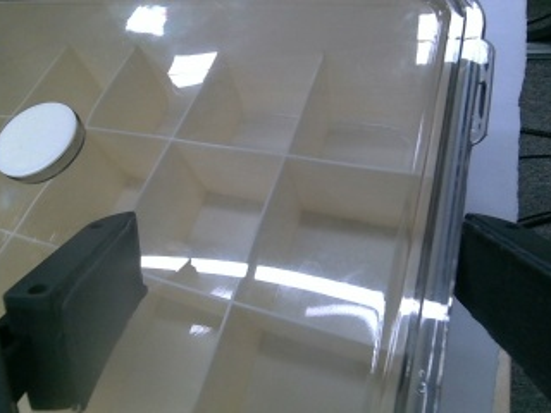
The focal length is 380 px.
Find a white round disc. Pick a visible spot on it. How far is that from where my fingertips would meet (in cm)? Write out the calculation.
Where the fingertips would meet: pixel (292, 227), depth ~ 11.2 cm
White round disc: pixel (35, 143), depth ~ 14.1 cm
Ahead = object depth - fingertip depth = 14.1 - 11.2 = 2.9 cm
Right of the fingertips ~ -9.5 cm
Down from the fingertips ~ -3.0 cm
Straight-line distance = sqrt(ahead**2 + right**2 + down**2) = sqrt(2.9**2 + (-9.5)**2 + (-3.0)**2) = 10.4 cm
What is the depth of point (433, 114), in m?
0.116
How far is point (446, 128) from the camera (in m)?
0.111
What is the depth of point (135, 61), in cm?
21.9
